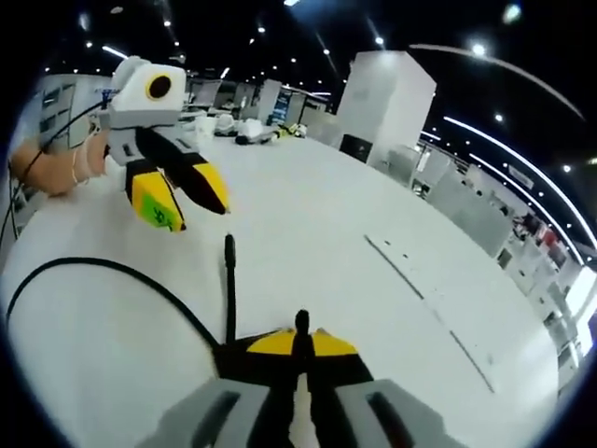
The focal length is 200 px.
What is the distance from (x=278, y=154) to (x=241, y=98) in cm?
682.0

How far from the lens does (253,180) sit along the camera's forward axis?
0.337m

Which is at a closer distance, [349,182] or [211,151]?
[211,151]

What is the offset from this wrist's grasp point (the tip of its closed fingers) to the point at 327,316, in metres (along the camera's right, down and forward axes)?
(0.010, 0.008, 0.018)

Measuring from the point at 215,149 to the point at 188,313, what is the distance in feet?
1.585

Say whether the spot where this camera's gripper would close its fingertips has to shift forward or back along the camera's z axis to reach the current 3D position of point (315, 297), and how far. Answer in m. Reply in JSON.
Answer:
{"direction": "forward", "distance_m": 0.032}

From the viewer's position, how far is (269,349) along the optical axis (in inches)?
3.09

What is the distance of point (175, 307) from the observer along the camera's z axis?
112 mm

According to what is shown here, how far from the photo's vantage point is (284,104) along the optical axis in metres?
6.208

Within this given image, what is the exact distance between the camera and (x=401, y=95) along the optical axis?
1.953m

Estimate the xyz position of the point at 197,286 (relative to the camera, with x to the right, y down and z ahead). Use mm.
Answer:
(-80, 38, 133)

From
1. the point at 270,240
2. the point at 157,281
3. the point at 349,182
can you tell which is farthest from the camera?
the point at 349,182

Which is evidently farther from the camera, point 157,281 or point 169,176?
point 169,176

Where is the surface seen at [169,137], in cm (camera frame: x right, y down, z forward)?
(-12.4, -9.3, 13.8)

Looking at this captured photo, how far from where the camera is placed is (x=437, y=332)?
151 millimetres

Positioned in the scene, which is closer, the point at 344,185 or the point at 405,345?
the point at 405,345

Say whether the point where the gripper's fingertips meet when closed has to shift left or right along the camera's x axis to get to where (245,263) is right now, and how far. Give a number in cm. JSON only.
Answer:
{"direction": "left", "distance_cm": 6.0}

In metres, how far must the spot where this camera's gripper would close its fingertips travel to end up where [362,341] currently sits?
0.045

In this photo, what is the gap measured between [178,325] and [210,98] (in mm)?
1765

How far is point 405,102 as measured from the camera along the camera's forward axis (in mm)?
2039

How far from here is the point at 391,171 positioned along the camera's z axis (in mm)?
2173

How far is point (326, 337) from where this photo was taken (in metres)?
0.099

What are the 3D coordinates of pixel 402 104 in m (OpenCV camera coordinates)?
(1.443, -1.884, 2.052)

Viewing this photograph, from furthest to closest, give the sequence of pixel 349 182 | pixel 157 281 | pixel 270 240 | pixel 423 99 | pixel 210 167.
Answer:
pixel 423 99, pixel 349 182, pixel 270 240, pixel 210 167, pixel 157 281

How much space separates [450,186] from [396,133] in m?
2.162

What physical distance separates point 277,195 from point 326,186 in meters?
0.154

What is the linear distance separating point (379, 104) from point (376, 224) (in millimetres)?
2708
